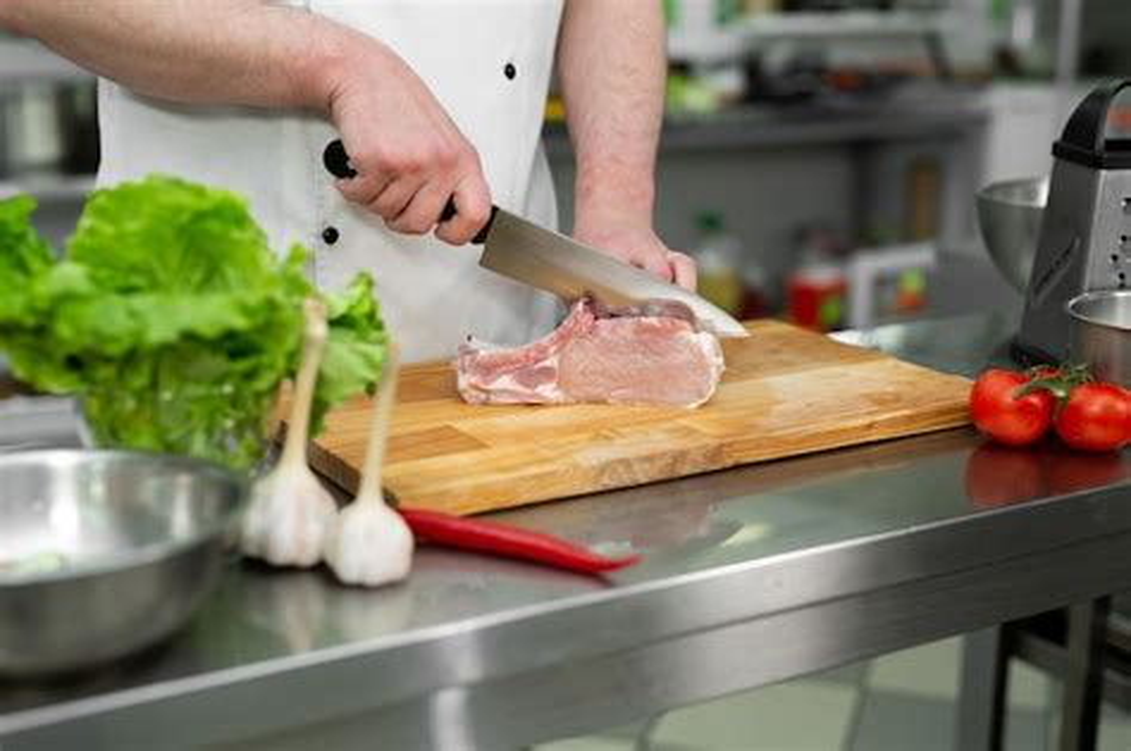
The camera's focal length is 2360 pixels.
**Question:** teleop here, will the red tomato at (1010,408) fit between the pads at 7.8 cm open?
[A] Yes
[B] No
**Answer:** A

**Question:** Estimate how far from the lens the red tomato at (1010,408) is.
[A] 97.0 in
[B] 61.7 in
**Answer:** B

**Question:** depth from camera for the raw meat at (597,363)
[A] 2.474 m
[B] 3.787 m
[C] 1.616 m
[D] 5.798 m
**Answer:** C

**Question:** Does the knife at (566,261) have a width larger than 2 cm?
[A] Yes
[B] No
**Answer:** A

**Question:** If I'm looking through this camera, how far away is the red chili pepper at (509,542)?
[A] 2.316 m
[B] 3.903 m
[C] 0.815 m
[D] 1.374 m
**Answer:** D

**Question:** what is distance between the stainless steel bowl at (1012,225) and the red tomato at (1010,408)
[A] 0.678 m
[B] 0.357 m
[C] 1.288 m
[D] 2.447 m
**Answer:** B

